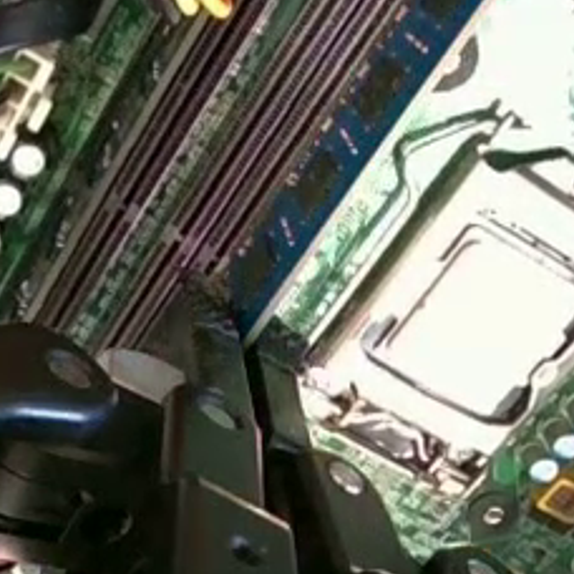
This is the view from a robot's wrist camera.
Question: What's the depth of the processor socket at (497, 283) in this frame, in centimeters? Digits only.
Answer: 19.5

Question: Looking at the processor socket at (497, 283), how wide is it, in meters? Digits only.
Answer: 0.060

